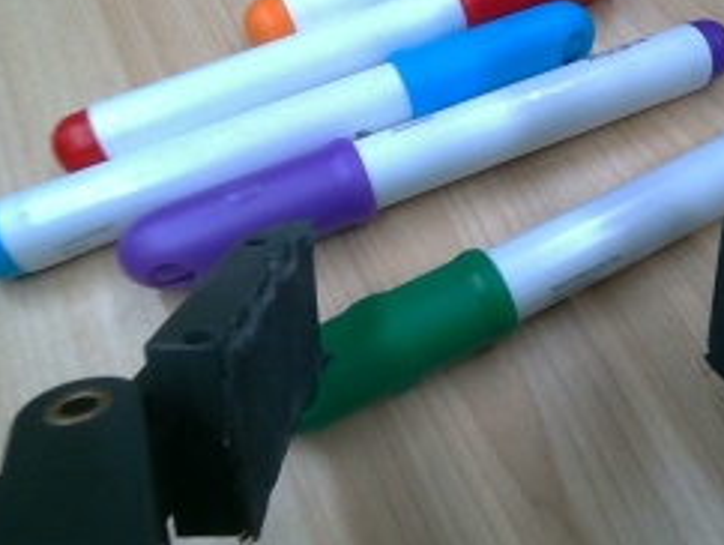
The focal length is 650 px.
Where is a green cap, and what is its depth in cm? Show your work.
Location: (423, 324)
Edge pixels: (374, 293), (415, 380)
Size in the image = √((415 − 374)² + (380 − 293)²) = 96 px
Physical size ≈ 1.6 cm
Distance = focal length × physical size ÷ size in the image = 650 × 1.6 ÷ 96 = 10.8 cm
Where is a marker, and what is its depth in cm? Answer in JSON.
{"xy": [327, 190], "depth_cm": 12.2}
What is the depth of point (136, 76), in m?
0.153
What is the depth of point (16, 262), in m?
0.120
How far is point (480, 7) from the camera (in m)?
0.146
